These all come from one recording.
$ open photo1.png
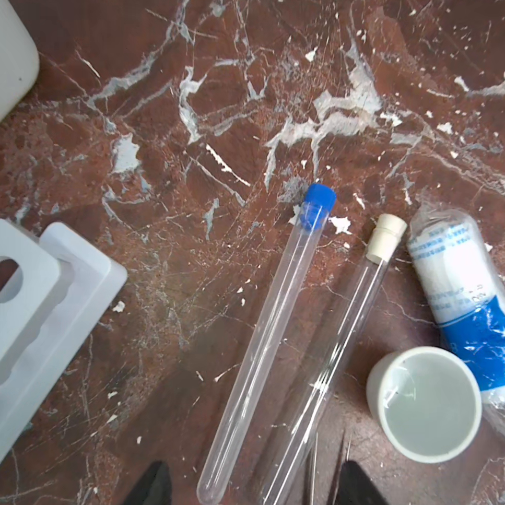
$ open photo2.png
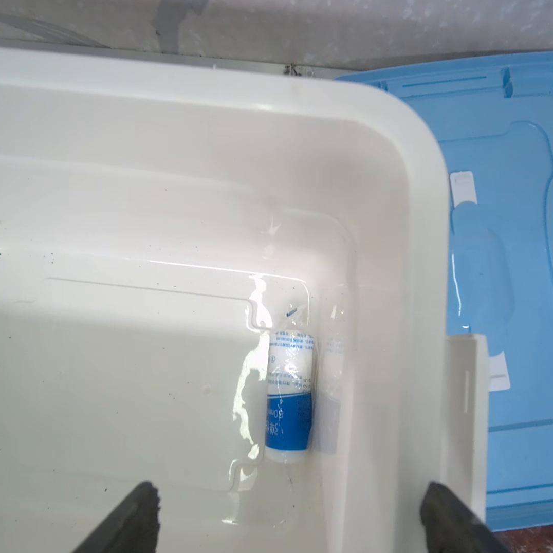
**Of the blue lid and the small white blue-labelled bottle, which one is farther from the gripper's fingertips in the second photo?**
the blue lid

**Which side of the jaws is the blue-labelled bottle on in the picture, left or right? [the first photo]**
right

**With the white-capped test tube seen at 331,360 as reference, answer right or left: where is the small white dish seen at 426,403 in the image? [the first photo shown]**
right

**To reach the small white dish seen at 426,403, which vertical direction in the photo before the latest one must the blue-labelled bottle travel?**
down

